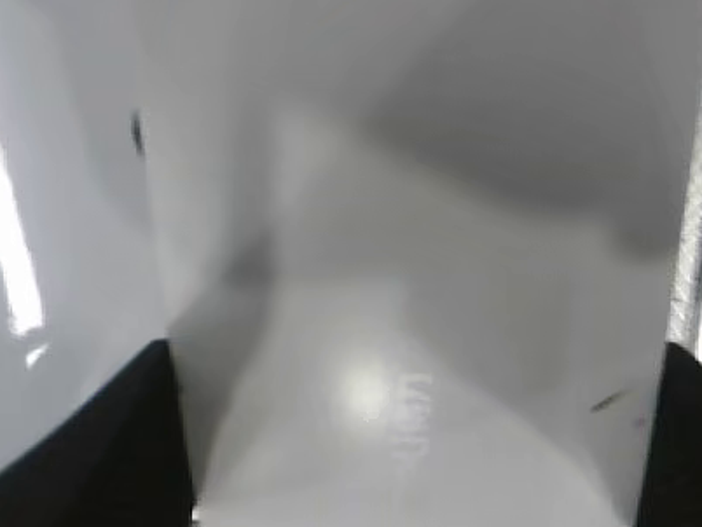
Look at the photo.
**Question:** i need the depth for the eraser at (416,266)
Report lengths in centimeters. Number only.
**Answer:** 9.6

**Question:** please estimate depth for the surface at (465,89)
Report lengths in centimeters. Number only.
**Answer:** 8.7

**Question:** What is the depth value of the surface at (585,140)? Report lengths in centimeters. Number only.
**Answer:** 8.8

**Question:** distance camera the surface at (294,266)
Report lengths in centimeters. Number only.
**Answer:** 9.8

